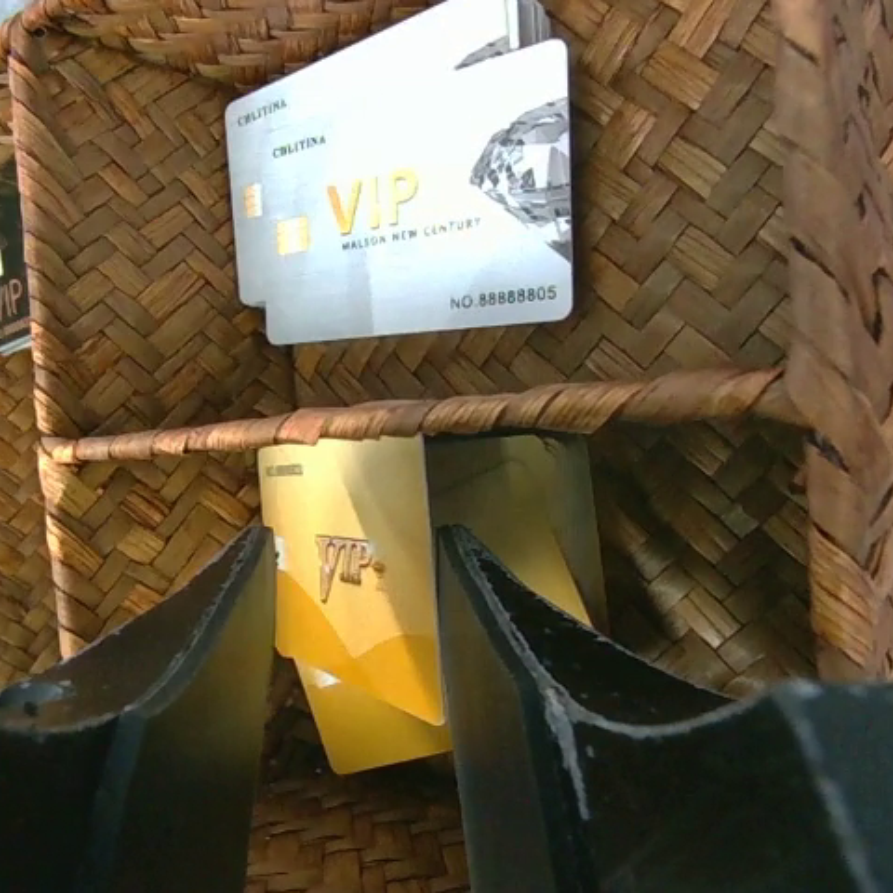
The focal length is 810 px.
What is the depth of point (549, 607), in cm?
10.1
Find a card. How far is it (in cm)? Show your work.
Location: (408, 242)
Endpoints: (396, 98), (417, 331)
Apparent size = √((417 − 396)² + (331 − 98)²) = 234 px
Actual size ≈ 5.1 cm
Depth = focal length × actual size ÷ apparent size = 810 × 5.1 ÷ 234 = 17.7 cm
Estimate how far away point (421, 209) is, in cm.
17.5
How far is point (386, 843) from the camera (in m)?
0.175
